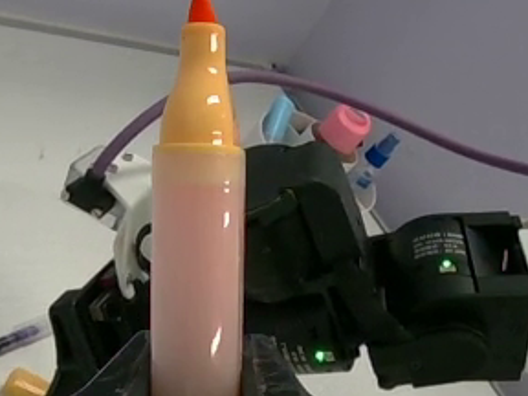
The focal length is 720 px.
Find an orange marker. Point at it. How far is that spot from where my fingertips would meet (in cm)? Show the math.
Where the fingertips would meet: at (202, 345), depth ≈ 14.9 cm
Orange marker: at (198, 160), depth ≈ 11.1 cm
Ahead = object depth - fingertip depth = 11.1 - 14.9 = -3.8 cm
Right of the fingertips ≈ 0.1 cm
Down from the fingertips ≈ -3.3 cm
Distance = sqrt(ahead^2 + right^2 + down^2) = sqrt((-3.8)^2 + 0.1^2 + (-3.3)^2) = 5.0 cm
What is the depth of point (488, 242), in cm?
34.9
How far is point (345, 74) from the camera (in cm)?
104.2
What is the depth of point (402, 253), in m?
0.352
